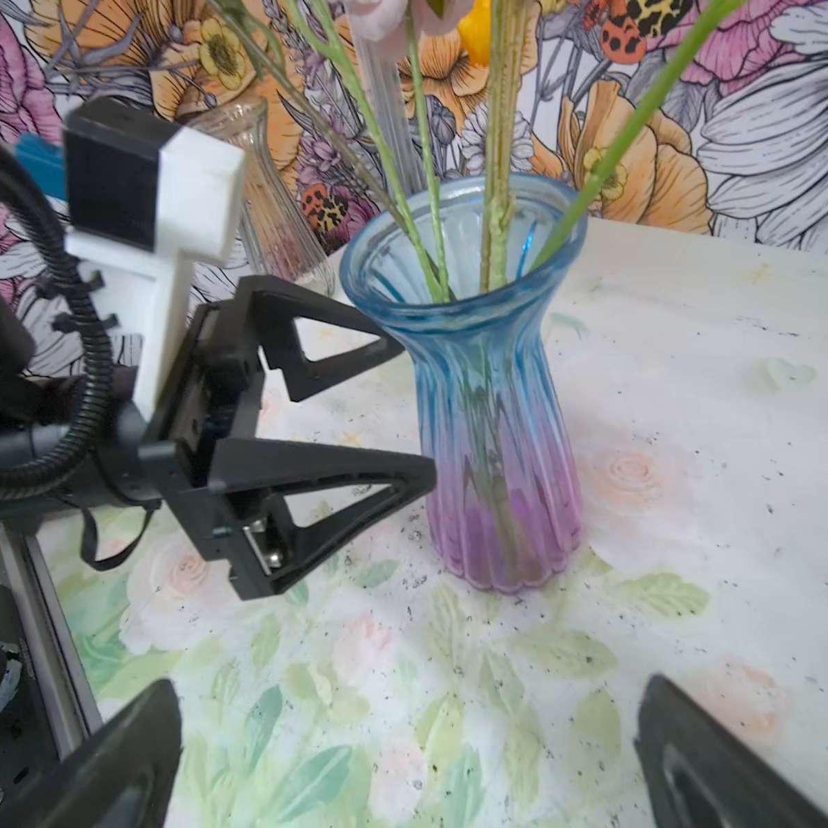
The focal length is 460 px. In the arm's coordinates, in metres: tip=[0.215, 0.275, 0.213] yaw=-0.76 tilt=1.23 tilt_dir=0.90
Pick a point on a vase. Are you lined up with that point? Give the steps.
Vase: pixel (506, 498)
Spot straight below the gripper: (502, 822)
Offset right in the picture ≈ 0.030 m
Offset up in the picture ≈ 0.121 m
Picture right, in the arm's axes = (cos(yaw), sin(yaw)) = (cos(-0.76), sin(-0.76)) = (0.725, -0.689)
Picture up, in the arm's axes = (-sin(yaw), cos(yaw)) = (0.689, 0.725)
Move = offset right · picture right + offset up · picture up = 0.030 · (0.725, -0.689) + 0.121 · (0.689, 0.725) = (0.105, 0.067) m
Goal = tip + move = (0.215, 0.275) + (0.105, 0.067) = (0.320, 0.342) m
Distance to move = √(0.105² + 0.067²) = 0.125 m
Lined up (within 0.02 m)? 0.125 ≥ 0.02, so no
